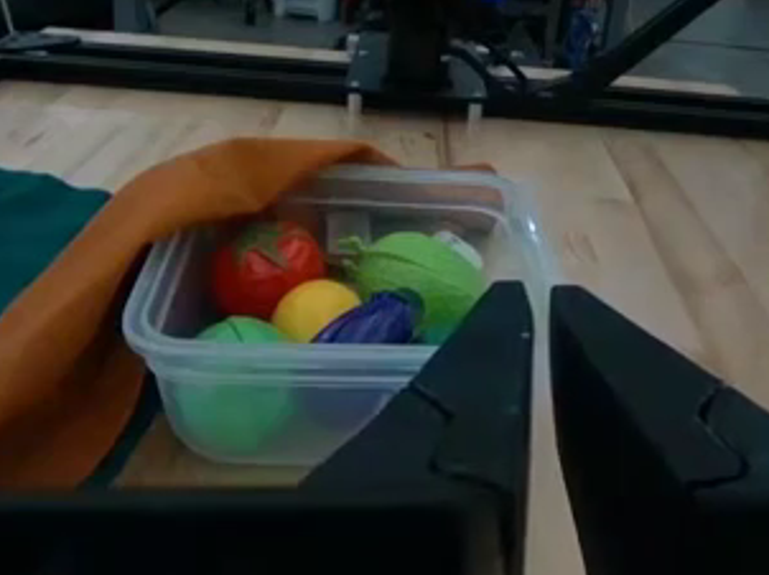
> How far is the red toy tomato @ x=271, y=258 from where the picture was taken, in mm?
around 383 mm
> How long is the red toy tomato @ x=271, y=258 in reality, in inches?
around 2.1 in
